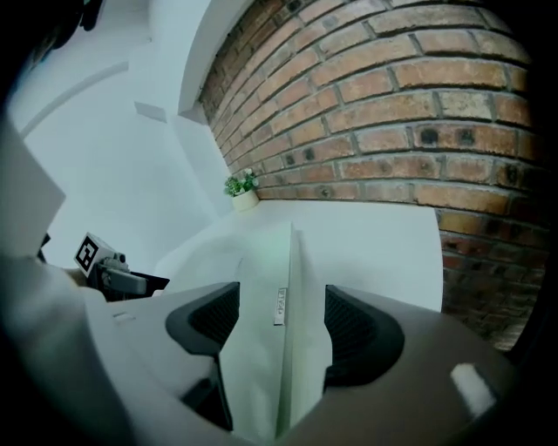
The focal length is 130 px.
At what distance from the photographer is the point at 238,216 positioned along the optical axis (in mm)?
593

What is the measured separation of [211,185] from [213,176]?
5.8cm

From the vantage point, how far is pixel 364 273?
169 millimetres

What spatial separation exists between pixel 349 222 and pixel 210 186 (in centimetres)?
74.2

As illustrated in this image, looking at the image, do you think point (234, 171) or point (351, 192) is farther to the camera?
point (234, 171)

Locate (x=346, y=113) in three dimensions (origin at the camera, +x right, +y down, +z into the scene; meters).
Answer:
(0.139, -0.229, 0.221)

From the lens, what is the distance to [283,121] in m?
0.335

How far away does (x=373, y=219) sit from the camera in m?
0.247

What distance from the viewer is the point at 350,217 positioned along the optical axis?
0.938ft

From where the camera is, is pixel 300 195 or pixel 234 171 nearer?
pixel 300 195

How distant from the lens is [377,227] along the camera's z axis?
0.741ft

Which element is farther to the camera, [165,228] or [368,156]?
[165,228]

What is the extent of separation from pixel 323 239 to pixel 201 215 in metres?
0.701

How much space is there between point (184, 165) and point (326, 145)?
0.728 m

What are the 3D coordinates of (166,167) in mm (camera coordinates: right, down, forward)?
(-615, -281, 547)

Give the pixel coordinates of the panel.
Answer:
(262,332)

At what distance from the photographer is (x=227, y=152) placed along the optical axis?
2.155 feet

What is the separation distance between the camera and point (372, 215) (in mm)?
258
